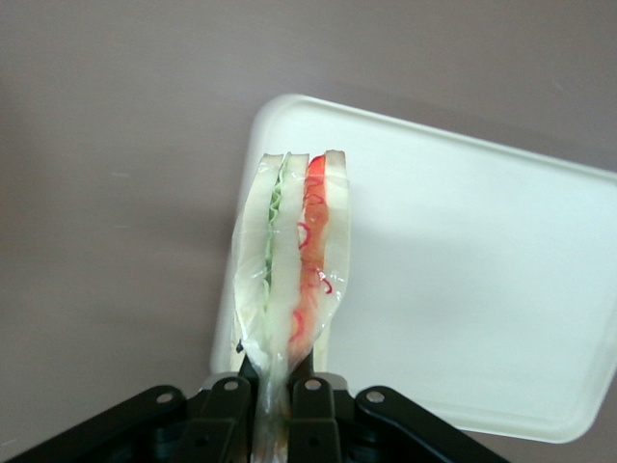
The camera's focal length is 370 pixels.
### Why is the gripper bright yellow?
It isn't yellow; it's black.

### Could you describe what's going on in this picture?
A black gripper is at the bottom of the view, holding a wrapped sandwich by one end. Behind it, a pale, empty tray with rounded corners rests on a plain greyish-brown surface.

### What depth does the camera see the sandwich @ 294,261 at? Use centimeters.
Approx. 16.7 centimeters.

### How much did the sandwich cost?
Can't tell from the photo.

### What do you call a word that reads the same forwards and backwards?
A palindrome.

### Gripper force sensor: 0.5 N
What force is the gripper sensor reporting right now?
The gripper force sensor reads 0.5 N.

